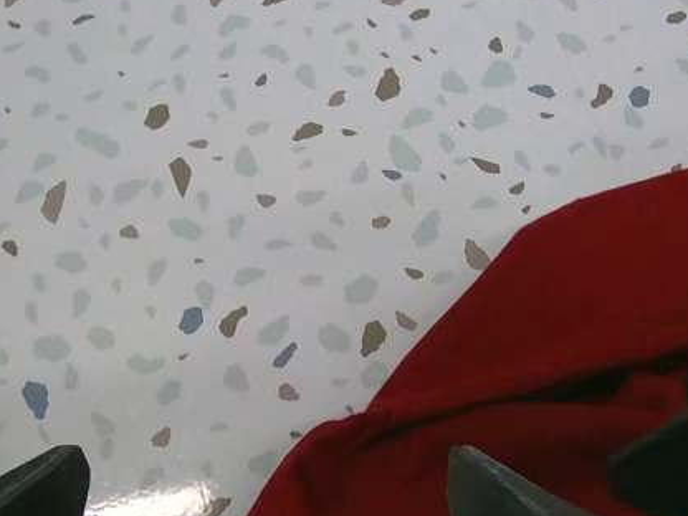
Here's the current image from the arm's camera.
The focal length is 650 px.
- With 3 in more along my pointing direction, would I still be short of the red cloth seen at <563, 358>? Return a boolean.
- True
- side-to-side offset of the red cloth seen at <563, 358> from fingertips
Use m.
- Right 0.130 m
